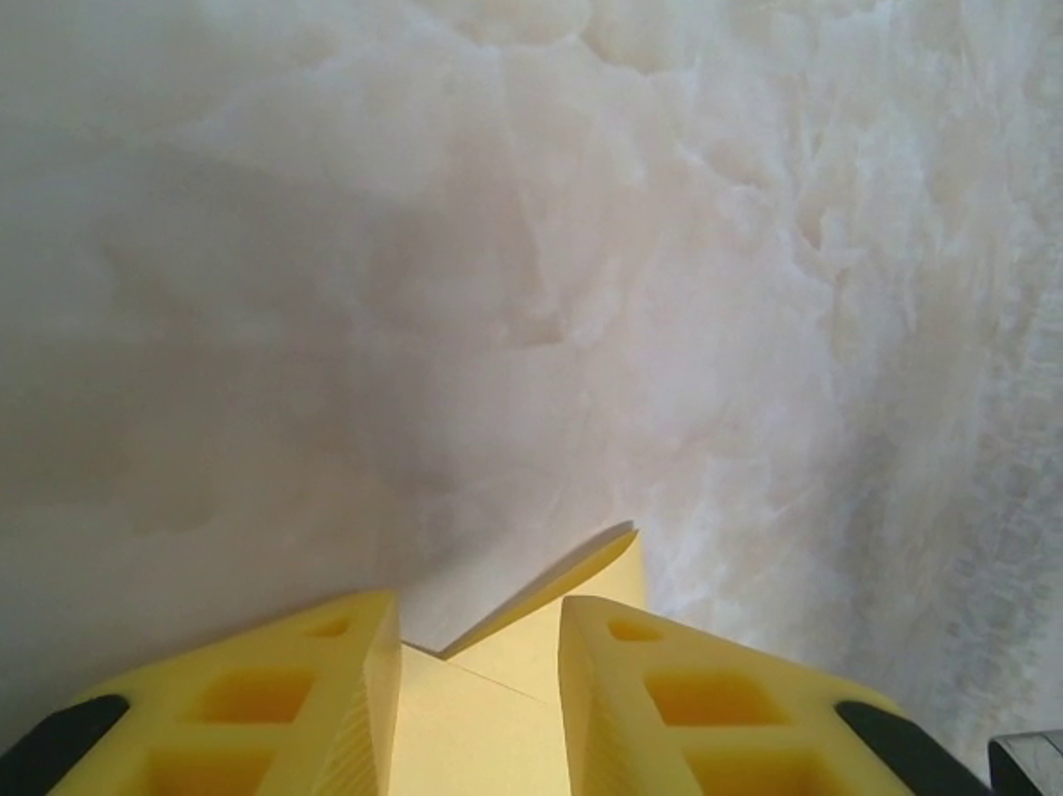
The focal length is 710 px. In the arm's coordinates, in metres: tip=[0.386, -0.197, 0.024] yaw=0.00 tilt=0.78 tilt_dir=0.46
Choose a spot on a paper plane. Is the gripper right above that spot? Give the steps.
Paper plane: pixel (486, 724)
Going straight down, the gripper lands at: (433, 602)
Error right in the image ~ 0.010 m
Error up in the image ~ -0.023 m
Image right, in the arm's axes = (cos(yaw), sin(yaw)) = (cos(0.00), sin(0.00)) = (1.000, 0.000)
Image up, in the arm's axes = (-sin(yaw), cos(yaw)) = (0.000, 1.000)
Move = error right * image right + error up * image up = 0.010 * (1.000, 0.000) + (-0.023) * (0.000, 1.000) = (0.010, -0.023) m
Goal = tip + move = (0.386, -0.197) + (0.010, -0.023) = (0.396, -0.220) m
Length of the move = sqrt(0.010**2 + (-0.023)**2) = 0.025 m
Lined up (within 0.02 m)? 0.025 >= 0.02, so no
